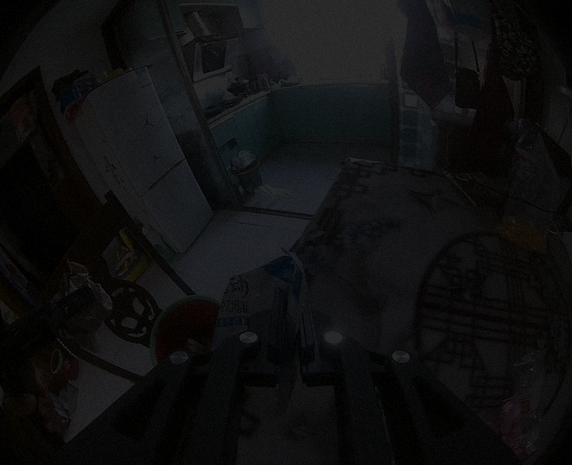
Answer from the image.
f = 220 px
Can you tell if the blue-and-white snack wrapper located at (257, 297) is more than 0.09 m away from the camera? Yes
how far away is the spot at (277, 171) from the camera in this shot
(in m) The camera is 2.22 m from the spot at (277, 171).
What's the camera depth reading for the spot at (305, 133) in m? It's 2.53 m away.
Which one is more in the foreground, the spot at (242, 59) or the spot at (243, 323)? The nearer one is the spot at (243, 323).
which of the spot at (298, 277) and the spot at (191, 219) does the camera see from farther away That would be the spot at (191, 219).
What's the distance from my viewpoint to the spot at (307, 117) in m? The depth is 2.34 m.
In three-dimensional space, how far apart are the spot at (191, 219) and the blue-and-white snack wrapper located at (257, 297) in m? My estimate is 1.72 m.
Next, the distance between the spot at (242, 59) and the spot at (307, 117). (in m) It's about 1.40 m.
